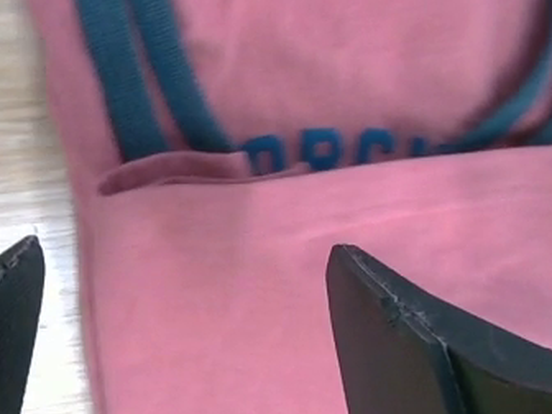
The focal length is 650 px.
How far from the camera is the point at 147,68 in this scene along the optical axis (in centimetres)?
21.7

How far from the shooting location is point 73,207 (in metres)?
0.225

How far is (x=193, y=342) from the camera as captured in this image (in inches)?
9.43

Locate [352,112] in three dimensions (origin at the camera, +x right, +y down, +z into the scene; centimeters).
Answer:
(3.0, -3.8, 26.3)

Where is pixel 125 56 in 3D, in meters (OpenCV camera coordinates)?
(-0.050, -0.050, 0.209)

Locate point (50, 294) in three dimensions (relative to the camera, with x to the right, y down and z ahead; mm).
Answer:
(-82, 32, 229)

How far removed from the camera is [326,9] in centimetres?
24.7

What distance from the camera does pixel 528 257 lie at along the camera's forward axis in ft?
0.918

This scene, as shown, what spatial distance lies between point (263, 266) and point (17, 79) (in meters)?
0.108

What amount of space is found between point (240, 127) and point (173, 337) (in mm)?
82

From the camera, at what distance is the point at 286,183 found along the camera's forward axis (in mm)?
228

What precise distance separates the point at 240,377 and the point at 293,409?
0.095 ft

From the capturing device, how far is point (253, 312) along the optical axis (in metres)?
0.243

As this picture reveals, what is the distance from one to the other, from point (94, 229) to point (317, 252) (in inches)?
3.21

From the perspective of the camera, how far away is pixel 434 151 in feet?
0.928

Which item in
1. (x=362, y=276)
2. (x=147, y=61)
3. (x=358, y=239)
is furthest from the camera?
(x=358, y=239)

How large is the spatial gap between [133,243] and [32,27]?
0.081 m

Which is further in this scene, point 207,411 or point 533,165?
point 533,165

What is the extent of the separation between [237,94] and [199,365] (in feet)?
0.336

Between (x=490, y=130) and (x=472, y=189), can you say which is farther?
(x=490, y=130)

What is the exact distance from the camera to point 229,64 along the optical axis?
0.236 meters

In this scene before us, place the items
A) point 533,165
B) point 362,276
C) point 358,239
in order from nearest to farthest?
point 362,276 → point 358,239 → point 533,165

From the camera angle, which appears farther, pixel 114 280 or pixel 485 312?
pixel 485 312
